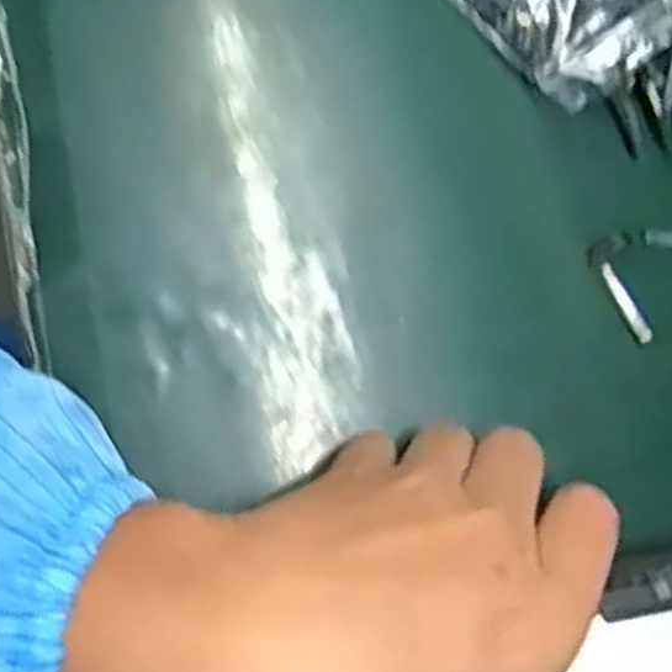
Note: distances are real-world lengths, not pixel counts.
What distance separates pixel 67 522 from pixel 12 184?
0.150m

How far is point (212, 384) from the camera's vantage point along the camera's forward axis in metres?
0.335

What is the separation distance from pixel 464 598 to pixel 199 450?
111 mm

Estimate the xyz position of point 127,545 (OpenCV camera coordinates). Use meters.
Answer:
(-0.052, 0.052, 0.242)

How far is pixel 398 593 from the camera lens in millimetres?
248

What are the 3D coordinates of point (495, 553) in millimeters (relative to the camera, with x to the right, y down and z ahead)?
(38, 55, 267)

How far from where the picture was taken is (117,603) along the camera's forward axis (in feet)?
0.756

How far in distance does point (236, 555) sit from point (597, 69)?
0.224 m

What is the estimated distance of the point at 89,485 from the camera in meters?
0.250

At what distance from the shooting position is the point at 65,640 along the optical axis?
0.225 meters

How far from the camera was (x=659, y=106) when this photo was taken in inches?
14.63

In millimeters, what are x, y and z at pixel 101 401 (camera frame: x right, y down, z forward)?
(-81, 22, 332)

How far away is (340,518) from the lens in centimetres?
25.9

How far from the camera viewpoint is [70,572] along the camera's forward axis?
0.231m

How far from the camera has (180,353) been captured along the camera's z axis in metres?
0.335

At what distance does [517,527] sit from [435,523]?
1.04 inches
